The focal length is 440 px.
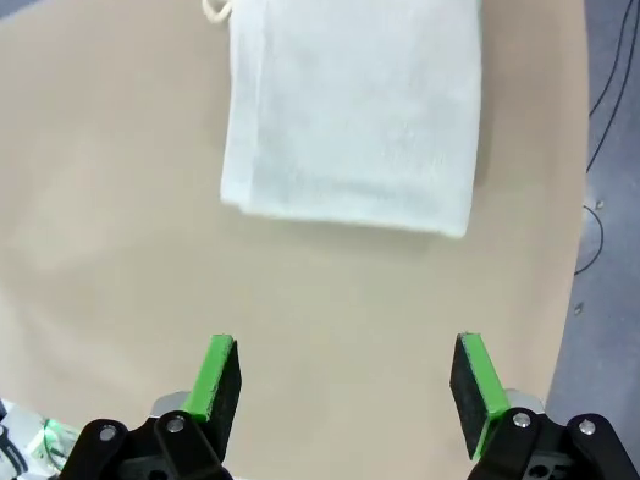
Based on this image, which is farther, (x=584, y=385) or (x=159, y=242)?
(x=584, y=385)

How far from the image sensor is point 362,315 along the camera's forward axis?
0.387 metres

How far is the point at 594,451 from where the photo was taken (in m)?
0.076

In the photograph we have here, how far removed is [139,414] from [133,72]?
419 mm

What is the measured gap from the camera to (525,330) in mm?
355

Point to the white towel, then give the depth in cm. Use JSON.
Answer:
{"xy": [354, 86], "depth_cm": 27.5}

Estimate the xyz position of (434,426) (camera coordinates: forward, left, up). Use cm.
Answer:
(41.1, -11.5, -19.0)

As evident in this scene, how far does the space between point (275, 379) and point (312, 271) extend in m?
0.132

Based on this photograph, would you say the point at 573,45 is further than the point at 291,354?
No

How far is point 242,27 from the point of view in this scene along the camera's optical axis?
0.941 ft

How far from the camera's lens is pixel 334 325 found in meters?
0.398

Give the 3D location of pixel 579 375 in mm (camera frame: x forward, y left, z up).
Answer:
(1253, -864, -458)

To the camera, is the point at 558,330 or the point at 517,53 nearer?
the point at 517,53

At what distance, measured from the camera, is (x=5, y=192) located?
457 mm

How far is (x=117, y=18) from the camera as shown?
1.147 ft

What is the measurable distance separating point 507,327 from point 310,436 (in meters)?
0.242

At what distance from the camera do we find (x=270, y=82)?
11.42 inches

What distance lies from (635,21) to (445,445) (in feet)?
3.843
